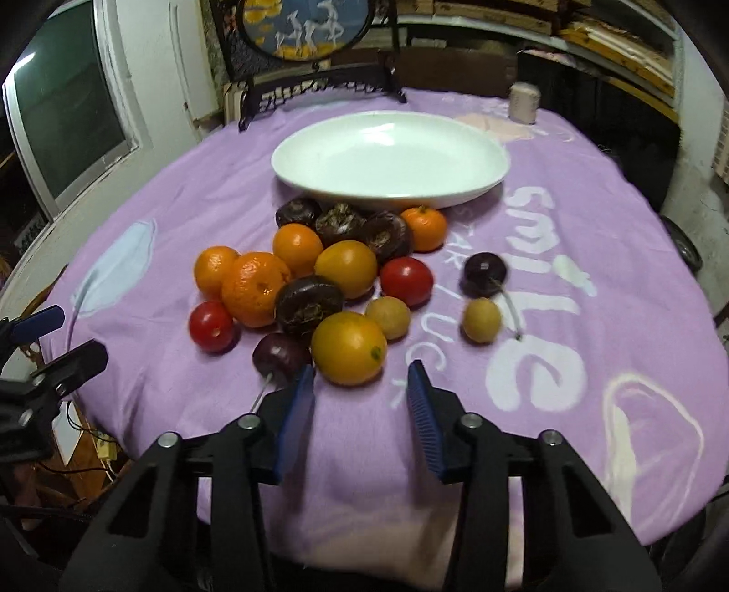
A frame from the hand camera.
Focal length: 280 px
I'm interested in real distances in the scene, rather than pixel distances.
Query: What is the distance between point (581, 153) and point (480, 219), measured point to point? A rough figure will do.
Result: 35 centimetres.
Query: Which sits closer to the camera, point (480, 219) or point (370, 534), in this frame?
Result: Point (370, 534).
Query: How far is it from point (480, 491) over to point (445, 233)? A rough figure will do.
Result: 17 centimetres.
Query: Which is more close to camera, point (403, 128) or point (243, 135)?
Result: Point (403, 128).
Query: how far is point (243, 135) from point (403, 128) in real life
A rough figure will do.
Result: 36 centimetres.
